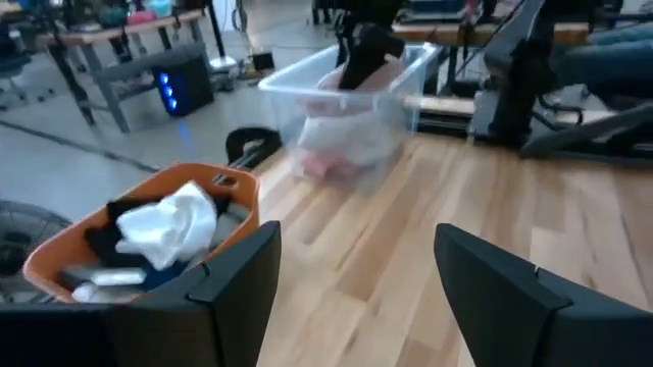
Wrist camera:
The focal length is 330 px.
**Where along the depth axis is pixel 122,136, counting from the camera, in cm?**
The depth is 304.9 cm.

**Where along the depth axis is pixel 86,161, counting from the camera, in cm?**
The depth is 265.6 cm.

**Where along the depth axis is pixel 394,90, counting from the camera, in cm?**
The depth is 39.5 cm.

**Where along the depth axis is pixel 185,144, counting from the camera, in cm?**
The depth is 277.7 cm.

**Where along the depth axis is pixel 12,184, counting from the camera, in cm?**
The depth is 243.7 cm.

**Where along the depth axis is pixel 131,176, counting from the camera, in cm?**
The depth is 238.0 cm.

